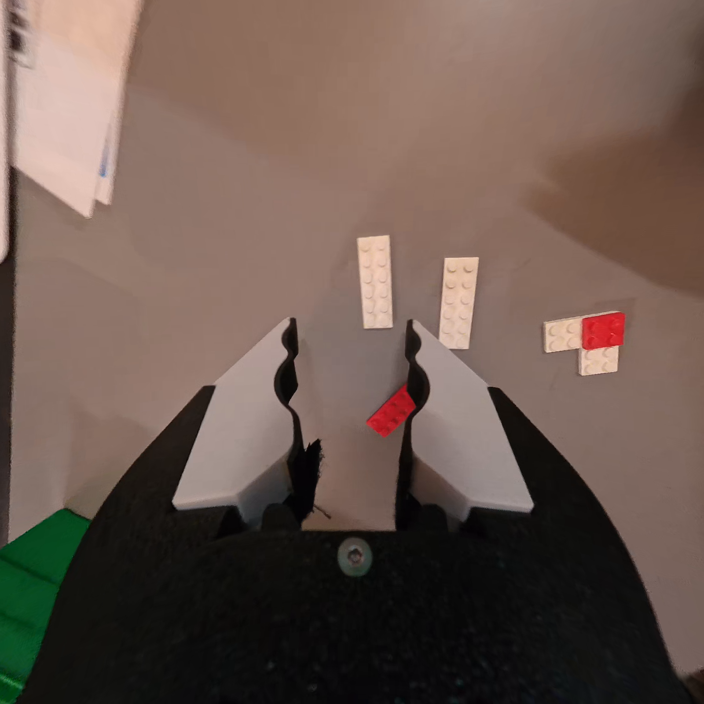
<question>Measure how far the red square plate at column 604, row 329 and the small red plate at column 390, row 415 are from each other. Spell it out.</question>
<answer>Twelve centimetres.</answer>
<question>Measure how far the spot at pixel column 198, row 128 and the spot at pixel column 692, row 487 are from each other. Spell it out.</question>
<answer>Thirty-three centimetres.</answer>
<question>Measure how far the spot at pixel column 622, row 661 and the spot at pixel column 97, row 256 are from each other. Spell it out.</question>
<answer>Twenty-six centimetres.</answer>
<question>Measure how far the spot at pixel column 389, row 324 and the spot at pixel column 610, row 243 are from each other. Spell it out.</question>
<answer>Eleven centimetres.</answer>
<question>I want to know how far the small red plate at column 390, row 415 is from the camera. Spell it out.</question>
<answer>Nineteen centimetres.</answer>
